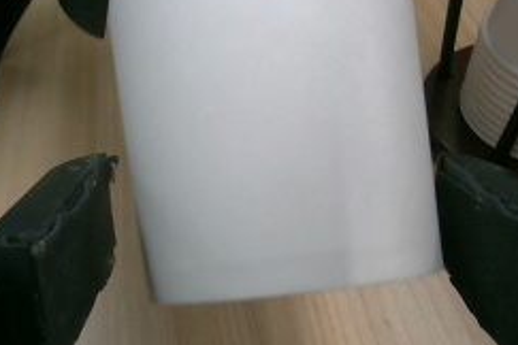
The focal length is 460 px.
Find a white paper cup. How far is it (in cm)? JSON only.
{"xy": [263, 26], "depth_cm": 9.1}
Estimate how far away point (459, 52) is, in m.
0.269
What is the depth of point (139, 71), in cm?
9.9
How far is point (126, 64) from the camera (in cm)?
10.2
